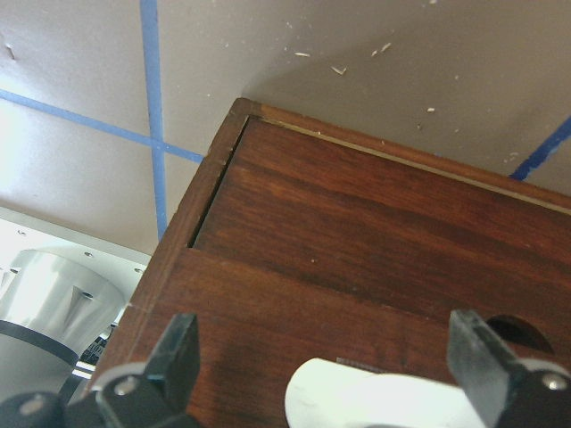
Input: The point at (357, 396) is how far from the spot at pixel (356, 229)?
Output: Estimated: 8 cm.
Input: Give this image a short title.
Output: Gripper above dark wood
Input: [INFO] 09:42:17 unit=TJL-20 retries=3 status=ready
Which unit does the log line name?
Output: The log line names unit TJL-20.
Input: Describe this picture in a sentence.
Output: A dark reddish-brown wooden piece with a white rounded object on it sits over a grey-brown surface marked with blue lines, with gripper fingers at the bottom and a silvery metal object at the left.
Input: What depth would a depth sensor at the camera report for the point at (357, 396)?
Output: Maybe 17 cm.
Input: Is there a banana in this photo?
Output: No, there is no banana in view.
